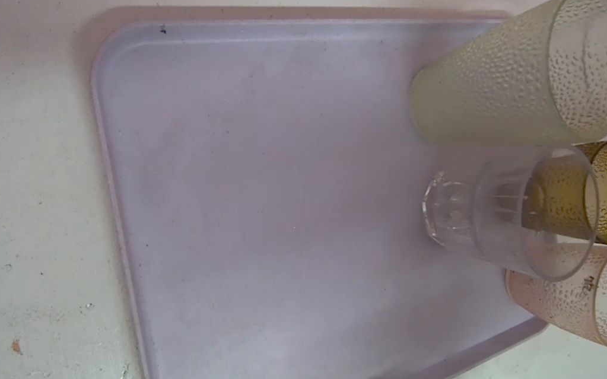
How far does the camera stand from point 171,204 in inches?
9.26

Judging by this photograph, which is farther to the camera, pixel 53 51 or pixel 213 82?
pixel 213 82

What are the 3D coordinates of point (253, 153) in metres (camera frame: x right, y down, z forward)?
(-0.034, -0.021, 0.261)

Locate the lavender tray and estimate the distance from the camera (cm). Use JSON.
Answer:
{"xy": [261, 232], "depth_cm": 26.4}

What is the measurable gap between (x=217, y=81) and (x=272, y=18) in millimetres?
54

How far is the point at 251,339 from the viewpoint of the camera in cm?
26.1

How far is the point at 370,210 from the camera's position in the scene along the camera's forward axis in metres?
0.307

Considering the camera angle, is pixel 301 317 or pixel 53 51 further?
pixel 301 317

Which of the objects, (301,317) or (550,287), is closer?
(301,317)

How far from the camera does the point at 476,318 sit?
36.5 cm

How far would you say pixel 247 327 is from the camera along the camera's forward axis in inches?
10.21

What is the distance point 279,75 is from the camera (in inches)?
10.60

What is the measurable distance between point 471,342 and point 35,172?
1.179 feet

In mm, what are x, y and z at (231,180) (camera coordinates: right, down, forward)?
(-47, -5, 254)

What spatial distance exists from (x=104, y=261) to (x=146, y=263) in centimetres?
2.3

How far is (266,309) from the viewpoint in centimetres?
26.6

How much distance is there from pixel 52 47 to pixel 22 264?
0.109 m

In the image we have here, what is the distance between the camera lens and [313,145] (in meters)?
0.283
